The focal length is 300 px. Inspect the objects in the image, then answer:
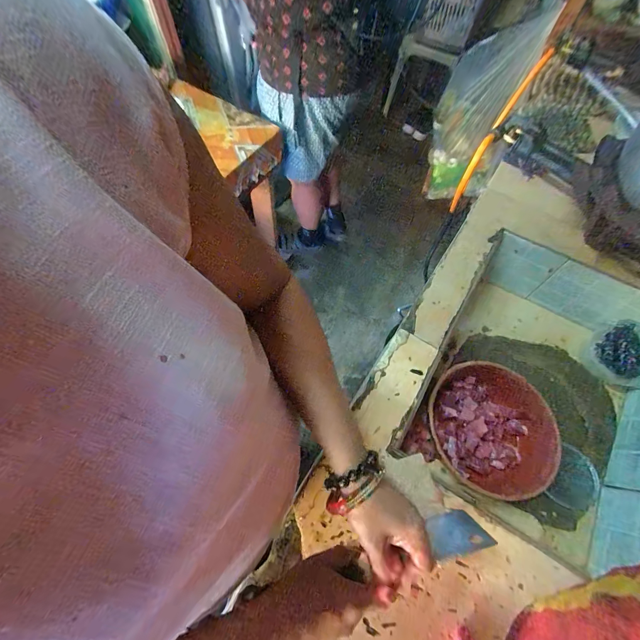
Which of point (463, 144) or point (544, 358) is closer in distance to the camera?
point (544, 358)

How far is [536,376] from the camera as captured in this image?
61.4 cm

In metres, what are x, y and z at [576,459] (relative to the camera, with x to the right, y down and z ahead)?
(0.465, 0.252, 0.550)

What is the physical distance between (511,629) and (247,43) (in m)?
1.427

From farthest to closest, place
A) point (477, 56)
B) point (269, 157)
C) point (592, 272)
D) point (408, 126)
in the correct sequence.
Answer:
point (408, 126)
point (477, 56)
point (269, 157)
point (592, 272)

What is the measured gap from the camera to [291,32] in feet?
2.186

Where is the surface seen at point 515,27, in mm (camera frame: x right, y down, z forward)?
(736, -1101, 1140)

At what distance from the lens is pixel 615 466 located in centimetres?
53.4

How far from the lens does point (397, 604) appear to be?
35.0cm

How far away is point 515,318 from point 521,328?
0.026 meters

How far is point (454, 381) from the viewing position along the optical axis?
574mm

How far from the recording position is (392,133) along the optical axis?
76.87 inches

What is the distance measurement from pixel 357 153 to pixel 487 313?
6.091 feet

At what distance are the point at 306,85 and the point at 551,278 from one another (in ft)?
2.366

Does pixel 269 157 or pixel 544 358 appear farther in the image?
pixel 269 157

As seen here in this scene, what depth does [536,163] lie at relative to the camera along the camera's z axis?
648 mm

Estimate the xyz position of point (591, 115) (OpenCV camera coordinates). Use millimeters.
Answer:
(699, -527, 780)

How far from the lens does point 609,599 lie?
0.286 meters

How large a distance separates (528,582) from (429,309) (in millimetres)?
376

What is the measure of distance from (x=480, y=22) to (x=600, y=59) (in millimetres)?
1169

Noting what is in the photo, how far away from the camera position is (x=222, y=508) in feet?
0.574

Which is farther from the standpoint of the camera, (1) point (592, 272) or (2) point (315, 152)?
(2) point (315, 152)

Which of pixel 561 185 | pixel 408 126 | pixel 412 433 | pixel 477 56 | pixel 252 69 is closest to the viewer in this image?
pixel 412 433
